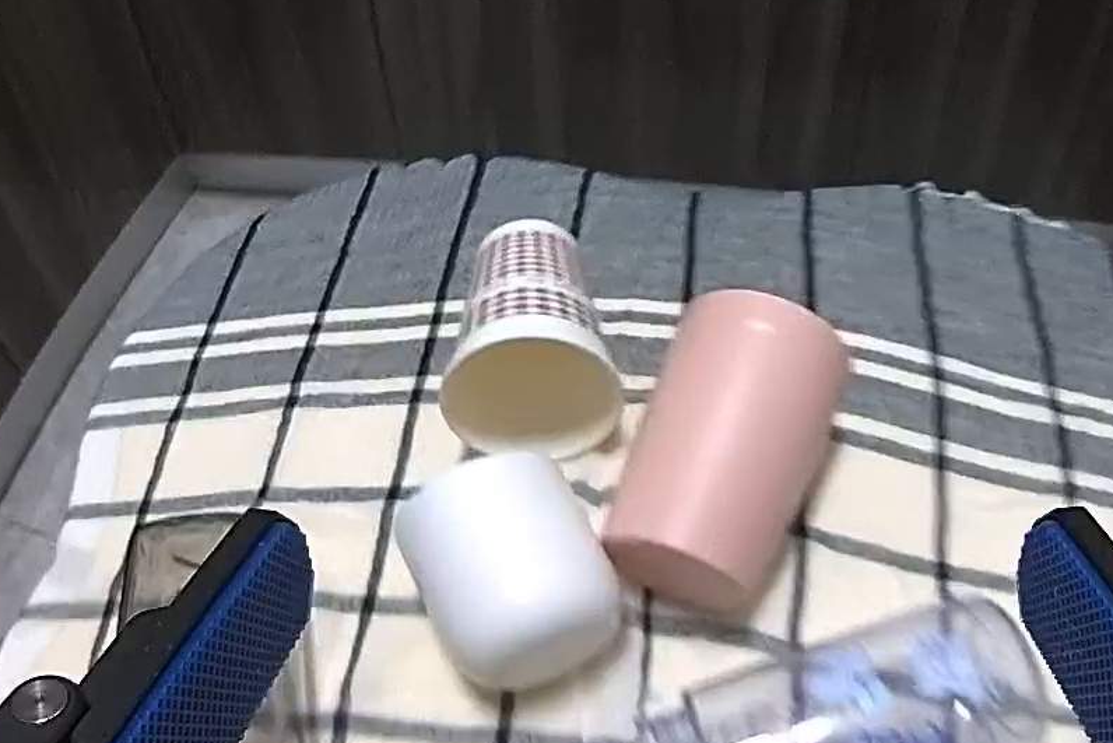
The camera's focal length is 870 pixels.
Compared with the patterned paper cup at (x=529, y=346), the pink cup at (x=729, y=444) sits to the right in the photo.
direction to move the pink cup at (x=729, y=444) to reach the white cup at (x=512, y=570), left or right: left
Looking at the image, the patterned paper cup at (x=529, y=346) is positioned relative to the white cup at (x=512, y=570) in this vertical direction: up.
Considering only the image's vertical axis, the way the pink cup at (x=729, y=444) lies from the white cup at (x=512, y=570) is up.
